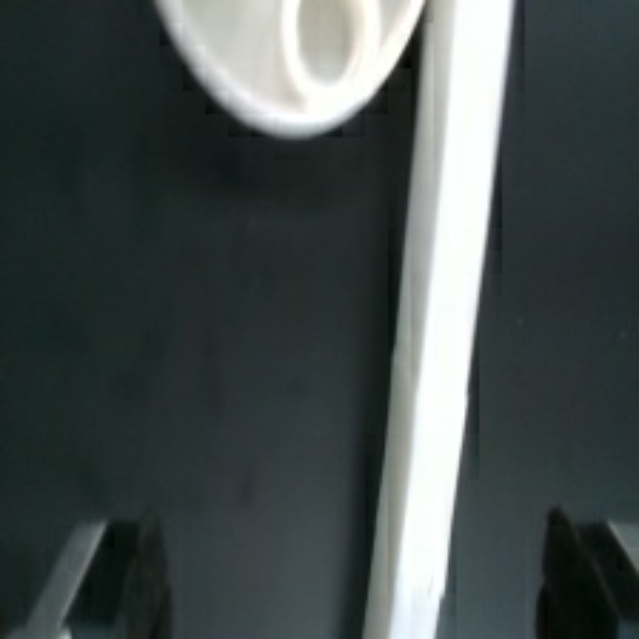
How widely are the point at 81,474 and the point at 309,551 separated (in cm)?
10.1

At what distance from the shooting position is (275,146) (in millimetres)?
185

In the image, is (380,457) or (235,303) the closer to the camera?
(235,303)

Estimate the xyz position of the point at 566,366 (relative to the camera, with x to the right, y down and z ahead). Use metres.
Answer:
(0.118, 0.014, 0.220)

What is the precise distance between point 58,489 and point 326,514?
0.116 meters

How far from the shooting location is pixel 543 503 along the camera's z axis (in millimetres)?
230

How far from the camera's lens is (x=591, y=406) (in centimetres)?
22.6

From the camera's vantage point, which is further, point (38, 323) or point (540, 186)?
point (540, 186)

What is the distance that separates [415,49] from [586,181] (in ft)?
0.294

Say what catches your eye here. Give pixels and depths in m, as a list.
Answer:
- disc (272, 72): 0.167 m

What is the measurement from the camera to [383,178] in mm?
194

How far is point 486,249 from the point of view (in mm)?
205

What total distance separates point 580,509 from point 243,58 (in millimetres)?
207

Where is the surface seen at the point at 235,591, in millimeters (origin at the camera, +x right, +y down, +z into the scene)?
(-41, 73, 210)

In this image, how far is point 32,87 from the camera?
0.550 feet

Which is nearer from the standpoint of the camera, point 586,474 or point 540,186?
point 540,186

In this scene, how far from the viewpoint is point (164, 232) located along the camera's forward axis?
7.19 inches

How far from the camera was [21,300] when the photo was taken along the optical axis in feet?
0.582
